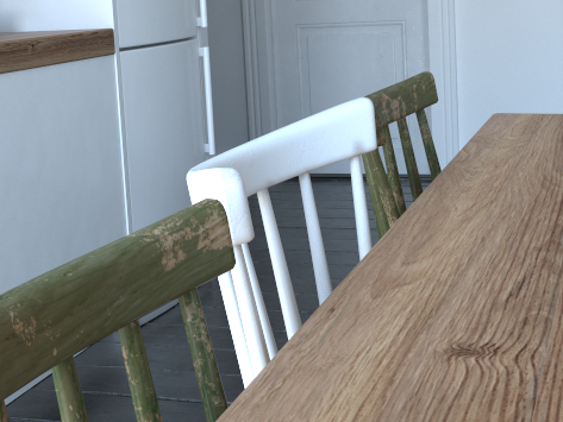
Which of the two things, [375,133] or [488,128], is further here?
[488,128]

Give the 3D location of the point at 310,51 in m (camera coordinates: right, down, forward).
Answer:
(0.14, -0.79, 5.12)

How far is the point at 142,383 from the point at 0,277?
5.96 feet

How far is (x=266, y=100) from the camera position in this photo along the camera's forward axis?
16.9 feet

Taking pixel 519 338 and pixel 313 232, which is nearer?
pixel 519 338

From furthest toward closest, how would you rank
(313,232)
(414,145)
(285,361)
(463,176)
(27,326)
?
(414,145), (463,176), (313,232), (285,361), (27,326)

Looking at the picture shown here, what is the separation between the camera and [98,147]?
2.84 metres

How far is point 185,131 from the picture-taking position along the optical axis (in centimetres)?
332

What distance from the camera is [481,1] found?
4.76 metres

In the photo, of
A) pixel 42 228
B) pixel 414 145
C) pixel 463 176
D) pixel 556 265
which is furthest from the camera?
pixel 414 145

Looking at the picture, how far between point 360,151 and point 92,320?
0.59 metres

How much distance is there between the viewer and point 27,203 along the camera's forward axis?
2.52 meters

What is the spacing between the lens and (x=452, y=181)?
1.33 m

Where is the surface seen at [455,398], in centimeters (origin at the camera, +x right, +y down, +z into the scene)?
(11, 12, 67)

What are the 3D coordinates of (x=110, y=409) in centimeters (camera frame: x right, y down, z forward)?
(-40, 47, 253)

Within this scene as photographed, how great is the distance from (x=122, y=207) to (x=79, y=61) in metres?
0.47

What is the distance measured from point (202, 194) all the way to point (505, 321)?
0.83ft

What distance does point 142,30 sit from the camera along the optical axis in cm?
303

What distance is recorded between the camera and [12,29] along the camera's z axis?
9.82 ft

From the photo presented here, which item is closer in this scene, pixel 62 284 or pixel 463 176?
pixel 62 284

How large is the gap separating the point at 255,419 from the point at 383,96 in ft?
3.09

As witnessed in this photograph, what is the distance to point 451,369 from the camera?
72cm

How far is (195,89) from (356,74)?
1.79 metres
